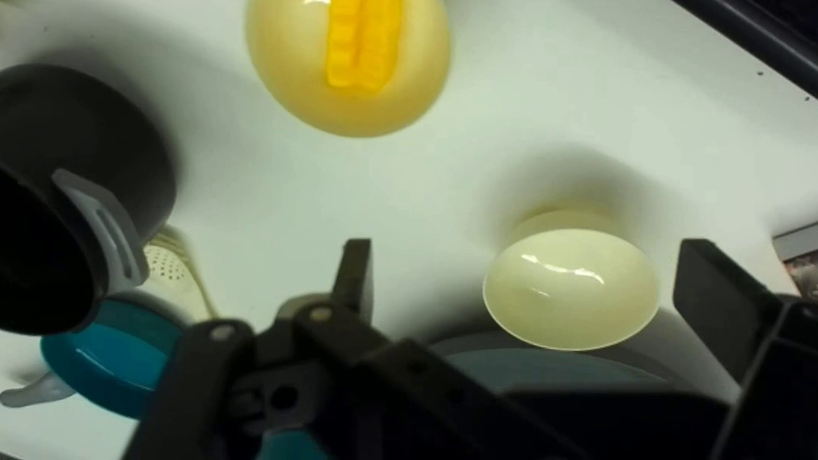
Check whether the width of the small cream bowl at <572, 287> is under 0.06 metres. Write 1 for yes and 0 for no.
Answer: 0
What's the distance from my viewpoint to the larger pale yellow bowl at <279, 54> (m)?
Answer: 0.235 metres
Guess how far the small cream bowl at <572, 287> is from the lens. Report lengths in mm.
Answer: 302 millimetres
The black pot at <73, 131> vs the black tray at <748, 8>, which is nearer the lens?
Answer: the black tray
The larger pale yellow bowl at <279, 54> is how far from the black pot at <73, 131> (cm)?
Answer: 10.1 centimetres
